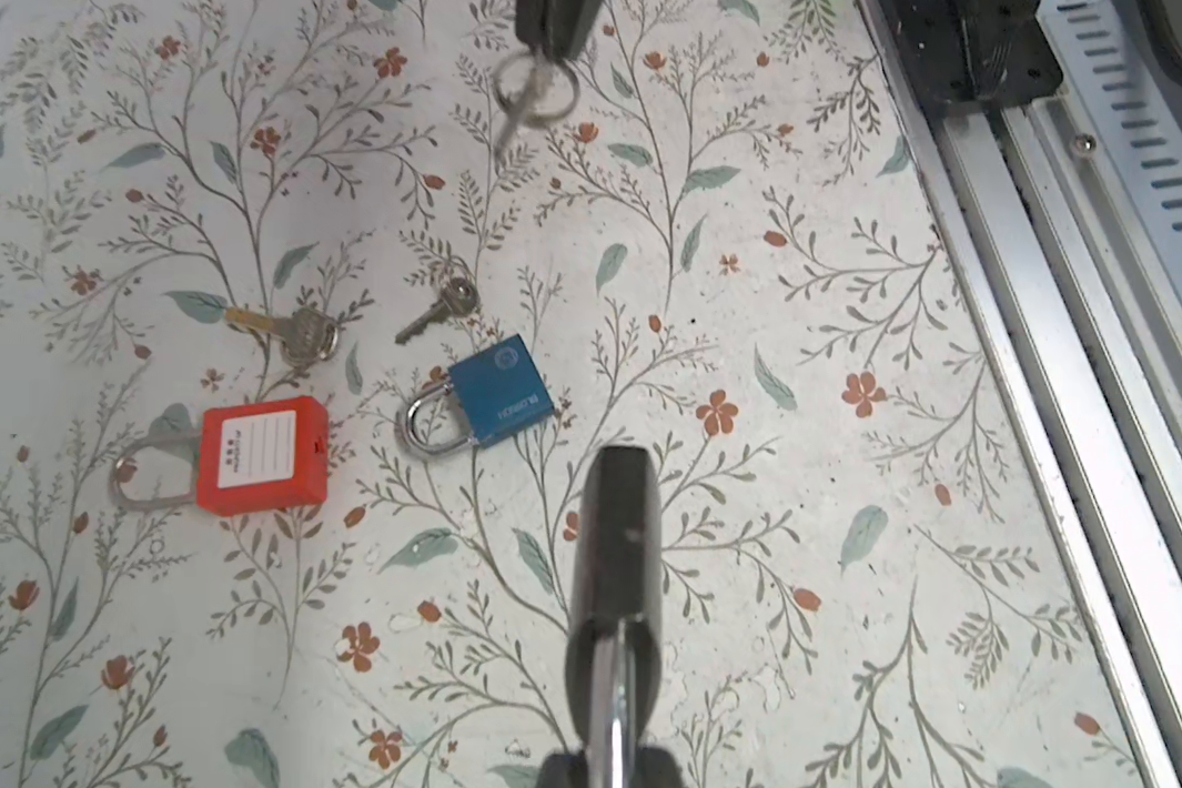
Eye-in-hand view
From the blue padlock seen at (496, 383) to the labelled red padlock seen at (260, 443) it is 0.10 metres.
Measured across, the labelled red padlock seen at (260, 443) comes to 0.04 metres.
In camera coordinates, the blue padlock seen at (496, 383) has a depth of 0.31 metres.
